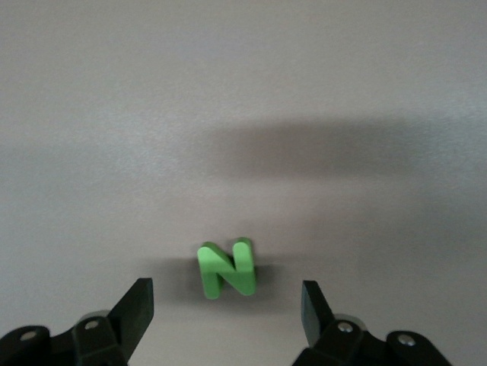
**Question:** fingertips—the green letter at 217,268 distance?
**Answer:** around 0.017 m

